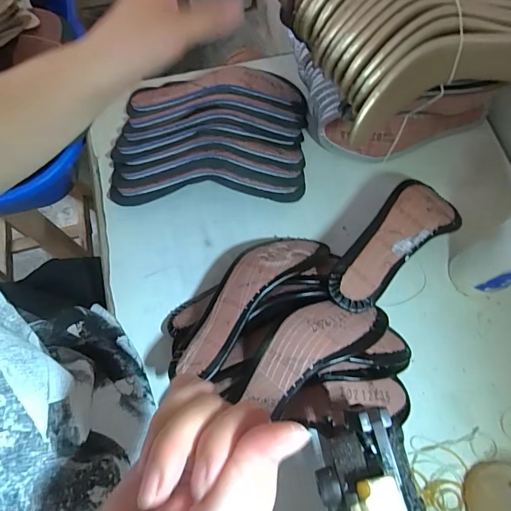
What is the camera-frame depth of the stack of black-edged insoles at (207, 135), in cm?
47.0
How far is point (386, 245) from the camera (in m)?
0.374
